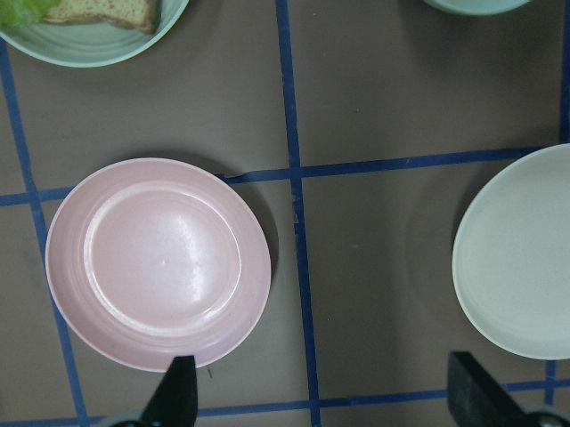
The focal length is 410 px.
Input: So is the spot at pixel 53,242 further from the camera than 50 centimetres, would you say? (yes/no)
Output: no
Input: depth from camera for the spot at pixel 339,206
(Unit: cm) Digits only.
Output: 38.3
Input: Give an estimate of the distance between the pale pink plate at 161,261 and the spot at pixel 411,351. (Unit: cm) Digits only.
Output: 26.2
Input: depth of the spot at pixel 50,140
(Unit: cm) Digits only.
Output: 36.9
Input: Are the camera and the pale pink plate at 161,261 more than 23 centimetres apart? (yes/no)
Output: yes
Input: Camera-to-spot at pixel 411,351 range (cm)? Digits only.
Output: 41.5
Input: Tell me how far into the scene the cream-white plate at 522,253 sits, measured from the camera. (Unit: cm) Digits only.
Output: 38.4
